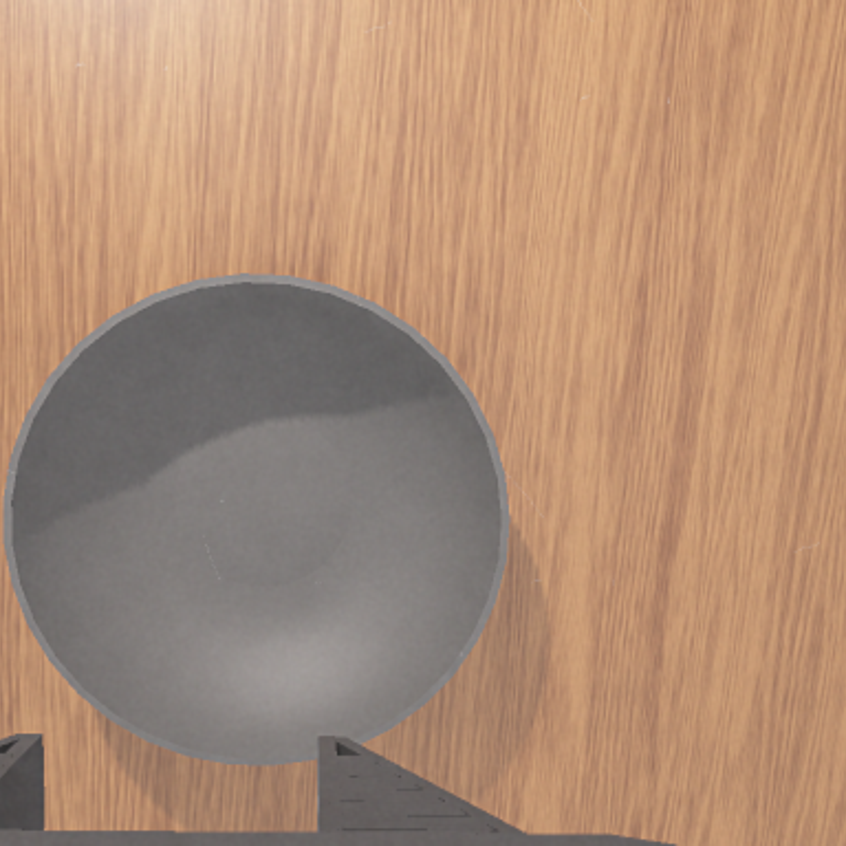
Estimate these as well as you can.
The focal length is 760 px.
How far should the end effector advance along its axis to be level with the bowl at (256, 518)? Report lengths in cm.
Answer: about 20.3 cm
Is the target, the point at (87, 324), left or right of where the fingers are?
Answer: left
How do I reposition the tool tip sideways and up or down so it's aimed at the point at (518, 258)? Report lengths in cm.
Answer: right 10.5 cm / up 10.4 cm
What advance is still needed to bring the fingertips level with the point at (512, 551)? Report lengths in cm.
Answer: about 20.9 cm
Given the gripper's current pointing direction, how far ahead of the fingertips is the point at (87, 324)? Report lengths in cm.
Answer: about 20.3 cm
